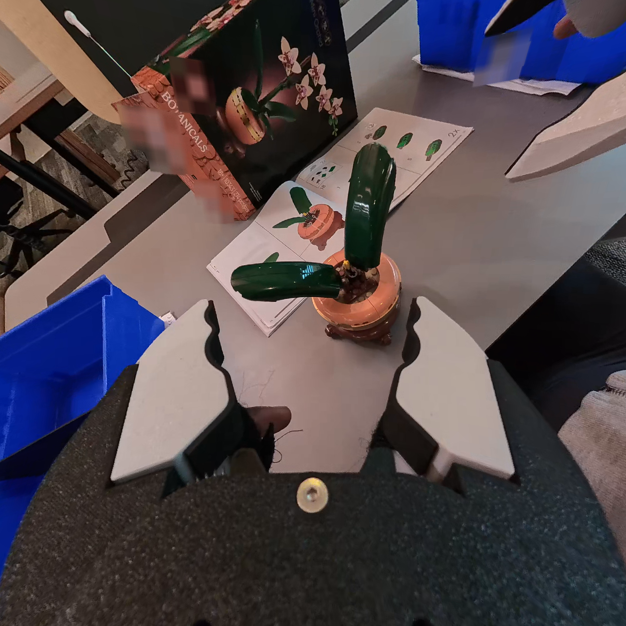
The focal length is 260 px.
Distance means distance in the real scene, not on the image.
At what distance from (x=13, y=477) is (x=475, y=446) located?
0.469m

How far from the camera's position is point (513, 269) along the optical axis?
26.4 centimetres

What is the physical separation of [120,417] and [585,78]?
54.7 cm

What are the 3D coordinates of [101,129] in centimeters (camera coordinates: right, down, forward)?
(-237.4, -206.2, 295.3)

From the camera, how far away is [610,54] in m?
0.288

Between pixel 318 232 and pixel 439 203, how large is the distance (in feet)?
0.507

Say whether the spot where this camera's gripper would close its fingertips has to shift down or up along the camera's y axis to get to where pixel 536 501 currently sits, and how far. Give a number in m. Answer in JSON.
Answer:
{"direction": "down", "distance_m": 0.046}

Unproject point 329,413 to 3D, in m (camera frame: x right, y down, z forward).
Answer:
(0.017, 0.101, 0.264)

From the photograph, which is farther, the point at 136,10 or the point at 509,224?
the point at 136,10

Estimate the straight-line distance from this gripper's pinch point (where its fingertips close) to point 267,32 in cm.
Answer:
35.3

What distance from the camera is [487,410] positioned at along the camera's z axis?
6.9 cm

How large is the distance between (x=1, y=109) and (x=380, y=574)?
2.150m

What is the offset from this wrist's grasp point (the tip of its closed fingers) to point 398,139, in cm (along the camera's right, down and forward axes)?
(12.8, -25.2, 25.1)

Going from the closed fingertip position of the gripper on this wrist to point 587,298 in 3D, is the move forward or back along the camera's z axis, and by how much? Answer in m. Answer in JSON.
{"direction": "forward", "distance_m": 0.178}

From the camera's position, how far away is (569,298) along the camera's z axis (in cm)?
32.8

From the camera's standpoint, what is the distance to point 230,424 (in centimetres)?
7.1

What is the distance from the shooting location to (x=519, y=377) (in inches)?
12.77

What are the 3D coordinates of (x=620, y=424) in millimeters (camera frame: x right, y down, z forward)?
(235, 85, 201)

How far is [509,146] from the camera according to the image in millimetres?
326

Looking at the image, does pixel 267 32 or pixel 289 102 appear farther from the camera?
pixel 289 102

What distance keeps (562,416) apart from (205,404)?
33.1 centimetres

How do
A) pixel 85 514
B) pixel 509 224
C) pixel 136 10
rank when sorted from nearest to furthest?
pixel 85 514
pixel 509 224
pixel 136 10

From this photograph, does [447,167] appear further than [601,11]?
Yes

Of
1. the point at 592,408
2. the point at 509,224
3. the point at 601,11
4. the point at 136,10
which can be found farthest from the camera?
the point at 136,10

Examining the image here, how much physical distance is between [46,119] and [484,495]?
1946 mm

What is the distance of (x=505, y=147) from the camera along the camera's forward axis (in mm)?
328

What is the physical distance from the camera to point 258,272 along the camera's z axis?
19.1cm
